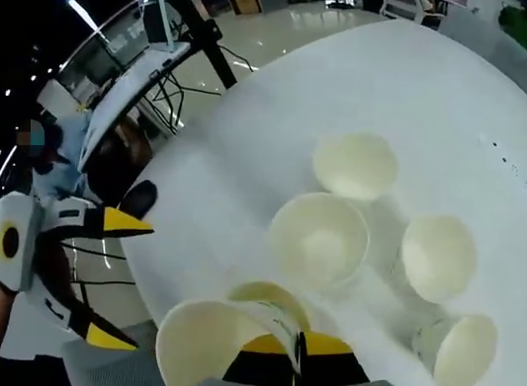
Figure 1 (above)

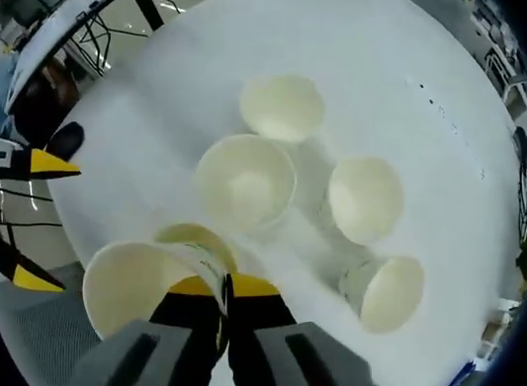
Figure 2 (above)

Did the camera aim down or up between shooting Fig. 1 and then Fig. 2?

down

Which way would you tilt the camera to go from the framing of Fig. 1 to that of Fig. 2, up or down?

down

